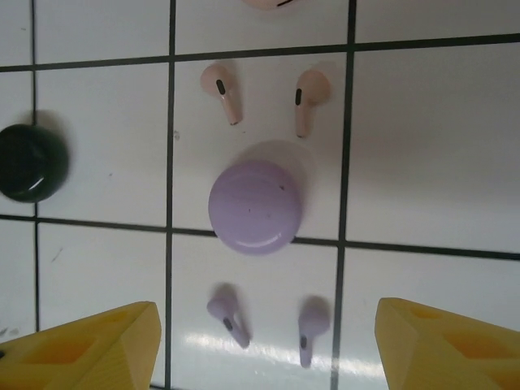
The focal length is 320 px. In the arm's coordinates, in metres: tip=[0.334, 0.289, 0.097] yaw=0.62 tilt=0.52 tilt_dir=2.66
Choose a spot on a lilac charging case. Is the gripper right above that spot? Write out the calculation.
Lilac charging case: at (255, 205)
Going straight down, the gripper lands at: (303, 261)
Error right in the image ≈ -0.020 m
Error up in the image ≈ 0.030 m
Image right, in the arm's axes = (cos(yaw), sin(yaw)) = (cos(0.62), sin(0.62)) = (0.814, 0.581)
Image up, in the arm's axes = (-sin(yaw), cos(yaw)) = (-0.581, 0.814)
Move = error right * image right + error up * image up = -0.020 * (0.814, 0.581) + 0.030 * (-0.581, 0.814) = (-0.034, 0.013) m
Target = tip + move = (0.334, 0.289) + (-0.034, 0.013) = (0.300, 0.302) m
Distance to move = sqrt((-0.034)^2 + 0.013^2) = 0.036 m
Lined up (within 0.02 m)? 0.036 >= 0.02, so no
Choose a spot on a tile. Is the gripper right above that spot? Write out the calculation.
Tile: at (434, 182)
Going straight down, the gripper lands at: (303, 261)
Error right in the image ≈ 0.064 m
Error up in the image ≈ 0.040 m
Image right, in the arm's axes = (cos(yaw), sin(yaw)) = (cos(0.62), sin(0.62)) = (0.814, 0.581)
Image up, in the arm's axes = (-sin(yaw), cos(yaw)) = (-0.581, 0.814)
Move = error right * image right + error up * image up = 0.064 * (0.814, 0.581) + 0.040 * (-0.581, 0.814) = (0.029, 0.070) m
Target = tip + move = (0.334, 0.289) + (0.029, 0.070) = (0.363, 0.359) m
Distance to move = sqrt(0.029^2 + 0.070^2) = 0.076 m
Lined up (within 0.02 m)? 0.076 >= 0.02, so no
